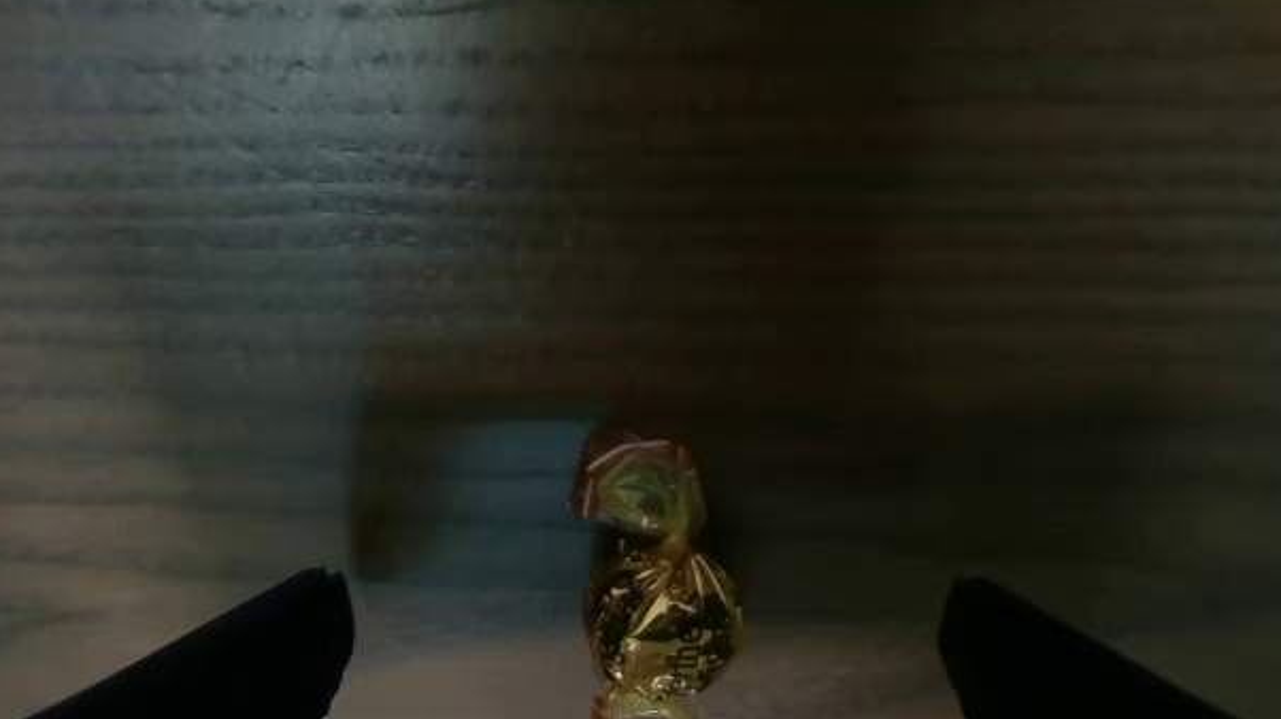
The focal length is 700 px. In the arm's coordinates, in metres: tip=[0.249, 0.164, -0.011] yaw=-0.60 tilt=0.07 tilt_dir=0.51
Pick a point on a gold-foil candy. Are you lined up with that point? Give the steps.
Gold-foil candy: pixel (658, 615)
Going straight down, the gripper lands at: (656, 577)
Offset right in the image ~ 0.000 m
Offset up in the image ~ 0.000 m
Image right, in the arm's axes = (cos(yaw), sin(yaw)) = (cos(-0.60), sin(-0.60)) = (0.825, -0.565)
Image up, in the arm's axes = (-sin(yaw), cos(yaw)) = (0.565, 0.825)
Move = offset right * image right + offset up * image up = 0.000 * (0.825, -0.565) + 0.000 * (0.565, 0.825) = (0.000, 0.000) m
Target = tip + move = (0.249, 0.164) + (0.000, 0.000) = (0.249, 0.164) m
Length of the move = sqrt(0.000**2 + 0.000**2) = 0.000 m
Lined up (within 0.02 m)? 0.000 < 0.02, so yes
